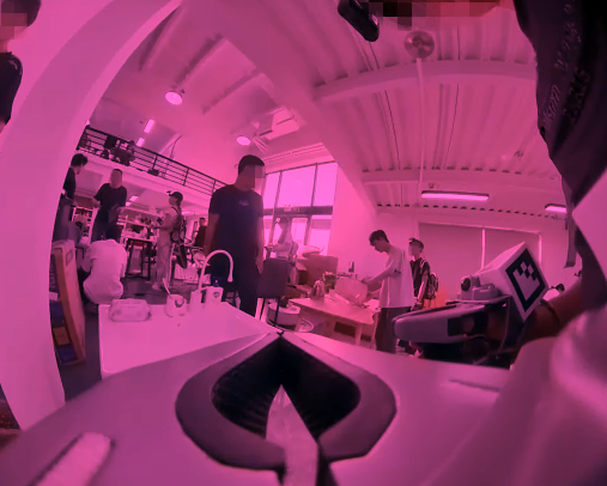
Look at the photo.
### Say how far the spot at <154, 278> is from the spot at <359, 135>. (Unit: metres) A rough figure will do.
4.4

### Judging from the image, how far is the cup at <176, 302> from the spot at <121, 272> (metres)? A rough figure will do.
1.3

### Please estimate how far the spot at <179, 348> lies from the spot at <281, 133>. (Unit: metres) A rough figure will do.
6.9

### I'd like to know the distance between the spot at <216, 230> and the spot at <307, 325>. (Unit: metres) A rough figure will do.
1.7

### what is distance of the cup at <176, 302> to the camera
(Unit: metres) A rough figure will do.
0.7

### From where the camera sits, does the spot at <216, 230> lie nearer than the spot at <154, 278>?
Yes

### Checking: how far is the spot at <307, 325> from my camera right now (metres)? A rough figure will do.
2.2

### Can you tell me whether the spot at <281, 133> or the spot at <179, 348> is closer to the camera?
spot at <179, 348>

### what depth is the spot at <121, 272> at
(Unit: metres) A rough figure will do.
1.2

